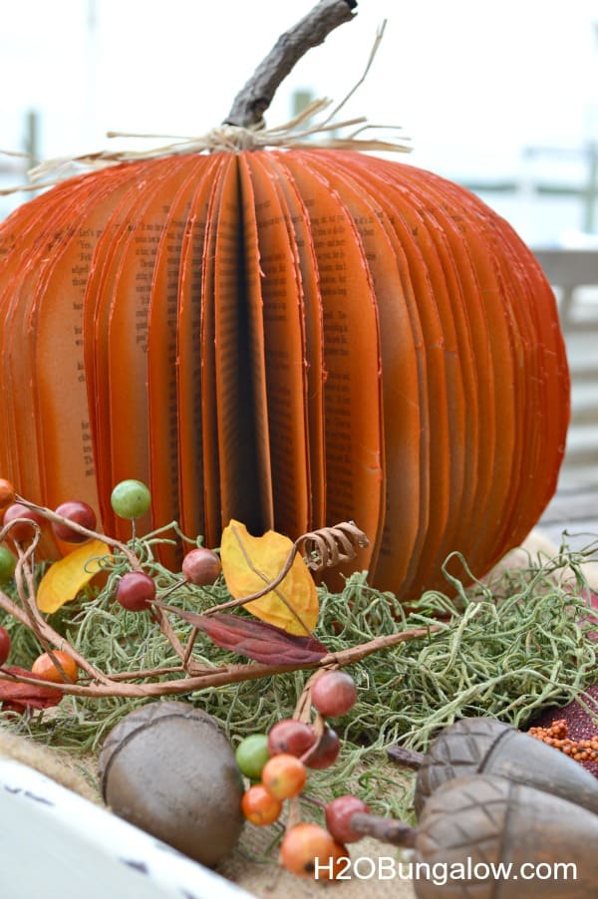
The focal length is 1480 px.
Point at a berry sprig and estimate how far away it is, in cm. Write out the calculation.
Location: (292, 778)
Edges: (302, 874), (314, 675)
Apparent size = √((314 - 302)² + (874 - 675)²) = 199 px
Physical size ≈ 5.0 cm
Distance = focal length · physical size / apparent size = 1480 · 5.0 / 199 = 37.2 cm
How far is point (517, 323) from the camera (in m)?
0.551
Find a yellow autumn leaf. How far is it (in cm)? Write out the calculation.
Location: (263, 570)
Edges: (225, 527), (313, 628)
Apparent size = √((313 - 225)² + (628 - 527)²) = 134 px
Physical size ≈ 4.1 cm
Distance = focal length · physical size / apparent size = 1480 · 4.1 / 134 = 45.3 cm
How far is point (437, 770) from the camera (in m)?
0.387
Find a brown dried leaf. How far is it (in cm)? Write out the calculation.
Location: (254, 639)
Edges: (156, 603), (322, 657)
Apparent size = √((322 - 156)² + (657 - 603)²) = 175 px
Physical size ≈ 4.9 cm
Distance = focal length · physical size / apparent size = 1480 · 4.9 / 175 = 41.4 cm
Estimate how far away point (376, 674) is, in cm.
47.0
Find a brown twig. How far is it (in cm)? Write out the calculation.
Location: (82, 531)
Edges: (15, 499), (141, 563)
Apparent size = √((141 - 15)² + (563 - 499)²) = 141 px
Physical size ≈ 4.3 cm
Distance = focal length · physical size / apparent size = 1480 · 4.3 / 141 = 45.1 cm
